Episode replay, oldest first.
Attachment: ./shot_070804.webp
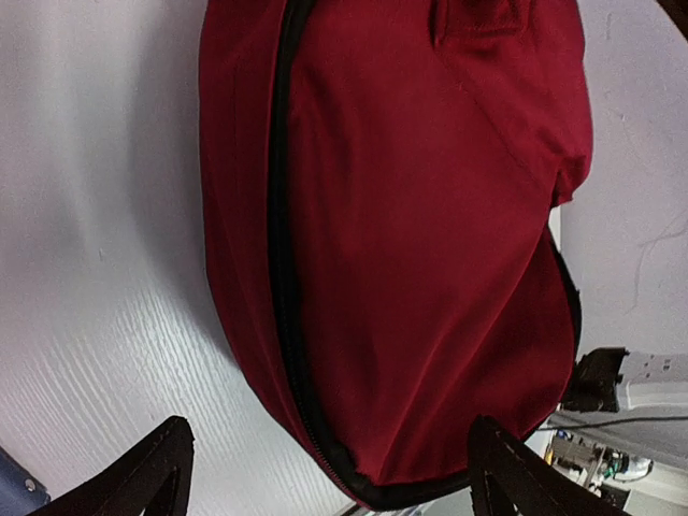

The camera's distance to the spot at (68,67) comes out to 12 centimeters.
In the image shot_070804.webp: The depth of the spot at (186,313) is 18 centimeters.
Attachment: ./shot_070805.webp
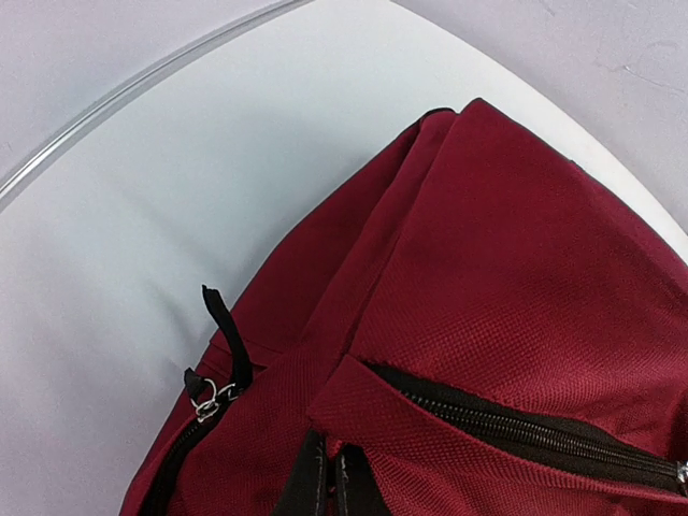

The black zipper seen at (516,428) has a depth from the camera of 11 centimeters.
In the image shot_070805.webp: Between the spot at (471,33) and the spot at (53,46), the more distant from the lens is the spot at (471,33).
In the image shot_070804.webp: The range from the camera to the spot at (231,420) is 20 centimeters.
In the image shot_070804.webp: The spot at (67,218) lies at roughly 13 centimeters from the camera.
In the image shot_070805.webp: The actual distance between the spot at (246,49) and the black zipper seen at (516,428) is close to 39 centimeters.
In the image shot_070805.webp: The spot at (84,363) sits 18 centimeters from the camera.
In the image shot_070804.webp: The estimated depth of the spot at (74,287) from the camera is 14 centimeters.
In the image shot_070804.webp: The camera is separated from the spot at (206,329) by 19 centimeters.
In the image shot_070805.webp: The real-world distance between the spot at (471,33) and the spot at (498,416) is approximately 53 centimeters.
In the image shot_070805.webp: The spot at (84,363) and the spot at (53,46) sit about 24 centimeters from each other.
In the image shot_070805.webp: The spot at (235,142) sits 28 centimeters from the camera.
